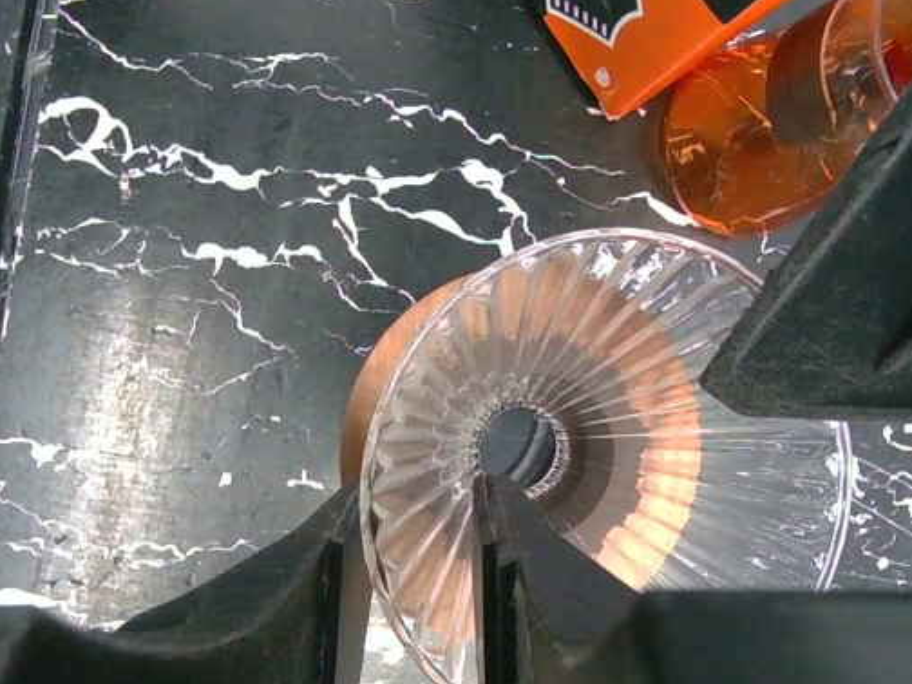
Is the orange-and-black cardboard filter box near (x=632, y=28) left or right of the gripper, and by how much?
Right by 79 mm.

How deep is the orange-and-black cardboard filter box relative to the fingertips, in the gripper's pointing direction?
Approximately 211 mm.

